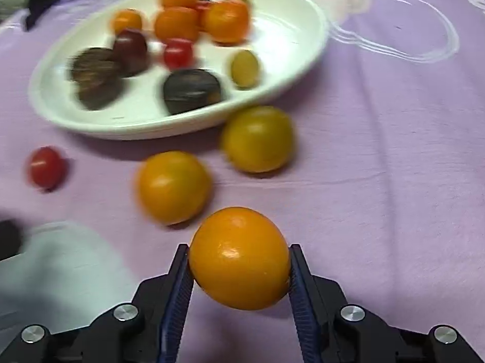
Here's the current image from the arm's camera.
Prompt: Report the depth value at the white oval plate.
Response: 0.266 m

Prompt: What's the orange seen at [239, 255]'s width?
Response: 0.035 m

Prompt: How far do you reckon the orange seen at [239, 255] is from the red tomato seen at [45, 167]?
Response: 0.155 m

